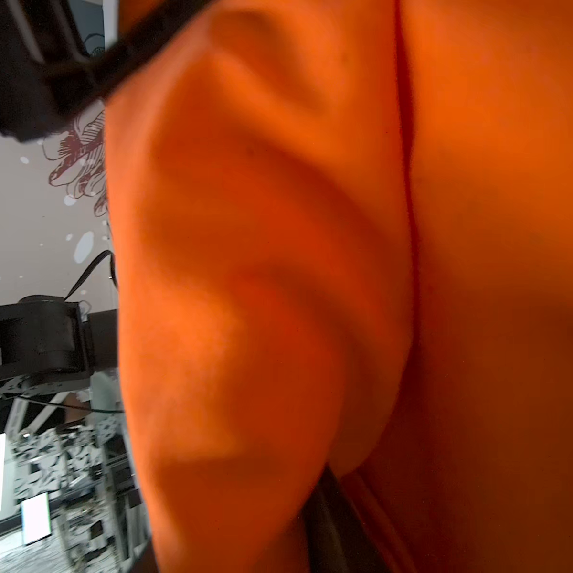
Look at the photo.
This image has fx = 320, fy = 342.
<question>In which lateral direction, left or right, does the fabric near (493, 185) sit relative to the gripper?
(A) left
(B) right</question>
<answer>(B) right</answer>
